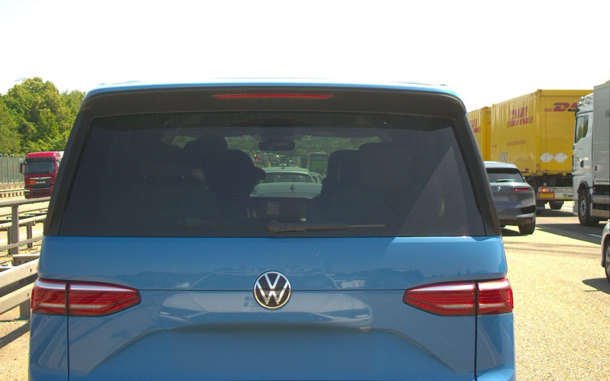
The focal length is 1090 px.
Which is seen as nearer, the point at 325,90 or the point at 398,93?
the point at 325,90

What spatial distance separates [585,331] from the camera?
10.2 metres

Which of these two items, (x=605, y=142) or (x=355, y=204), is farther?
(x=605, y=142)

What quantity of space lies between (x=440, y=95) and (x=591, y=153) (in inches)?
1014

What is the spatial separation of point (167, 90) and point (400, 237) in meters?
1.09

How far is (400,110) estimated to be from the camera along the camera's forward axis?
12.7ft

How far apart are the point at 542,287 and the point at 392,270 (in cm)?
1056

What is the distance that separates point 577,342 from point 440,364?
610cm

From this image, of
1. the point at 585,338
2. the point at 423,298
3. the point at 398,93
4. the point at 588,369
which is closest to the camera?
the point at 423,298

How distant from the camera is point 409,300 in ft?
12.4

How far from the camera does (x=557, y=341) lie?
9.60 m

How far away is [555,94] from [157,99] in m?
32.3

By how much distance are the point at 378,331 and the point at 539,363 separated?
5.22m

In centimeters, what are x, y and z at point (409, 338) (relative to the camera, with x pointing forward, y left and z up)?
(380, -37, -53)

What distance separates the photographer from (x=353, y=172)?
408 centimetres

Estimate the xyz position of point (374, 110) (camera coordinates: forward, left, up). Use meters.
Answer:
(3.87, -0.25, 0.27)

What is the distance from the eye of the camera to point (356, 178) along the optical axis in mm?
3897

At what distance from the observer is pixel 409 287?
3791mm

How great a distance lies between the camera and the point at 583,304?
12.3 m

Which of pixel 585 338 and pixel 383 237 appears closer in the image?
pixel 383 237

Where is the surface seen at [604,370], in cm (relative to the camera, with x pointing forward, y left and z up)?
(825, -228, -138)

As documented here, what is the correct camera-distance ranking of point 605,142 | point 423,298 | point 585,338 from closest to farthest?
1. point 423,298
2. point 585,338
3. point 605,142

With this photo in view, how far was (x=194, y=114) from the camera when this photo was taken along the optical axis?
155 inches
